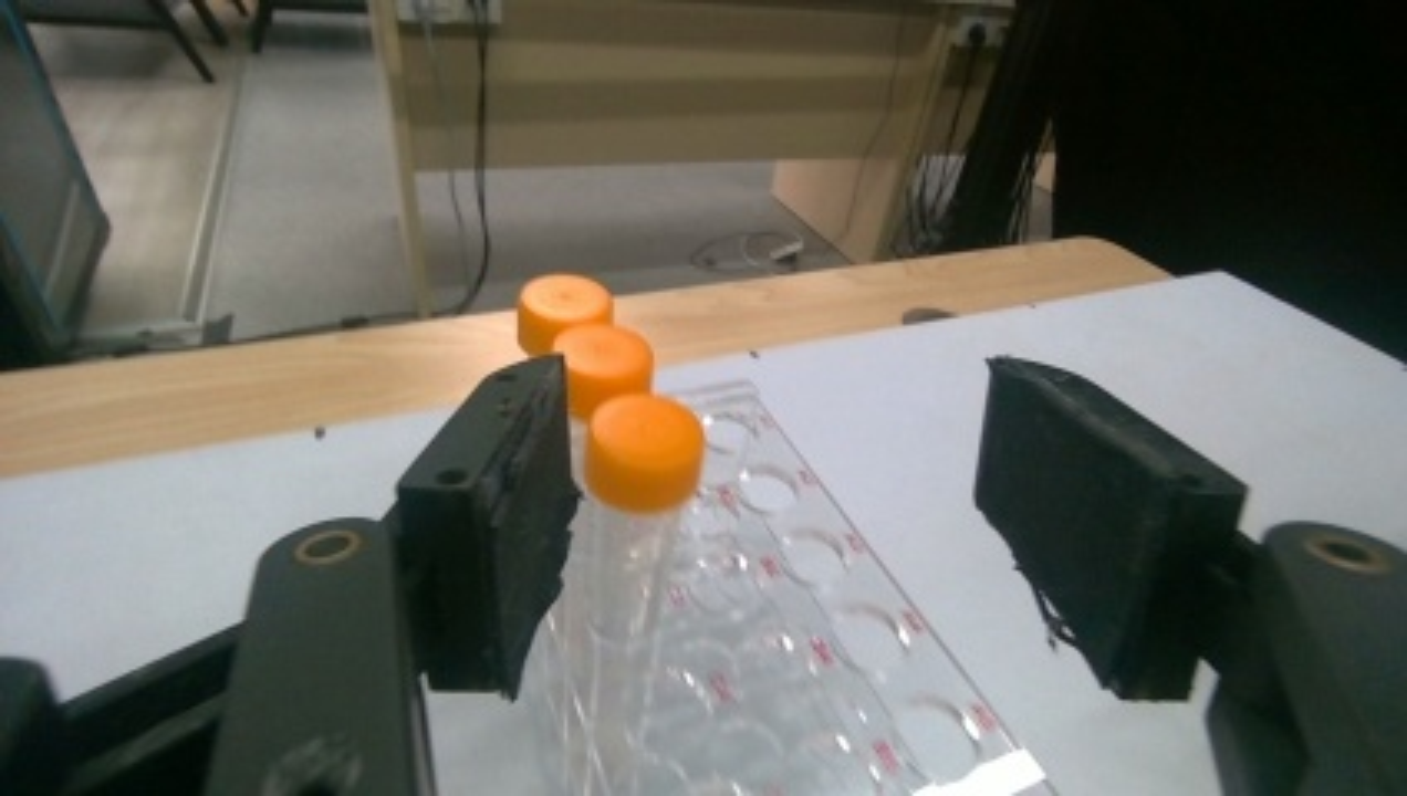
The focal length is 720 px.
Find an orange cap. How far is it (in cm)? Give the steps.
Position in the image: (648, 429)
Edge pixels: (585, 454), (701, 454)
Size in the image = 701 − 585 = 116 px
Physical size ≈ 2.0 cm
Depth = focal length × physical size / size in the image = 720 × 2.0 / 116 = 12.4 cm
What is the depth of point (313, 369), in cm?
35.0
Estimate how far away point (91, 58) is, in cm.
269.6
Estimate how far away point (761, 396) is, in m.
0.340
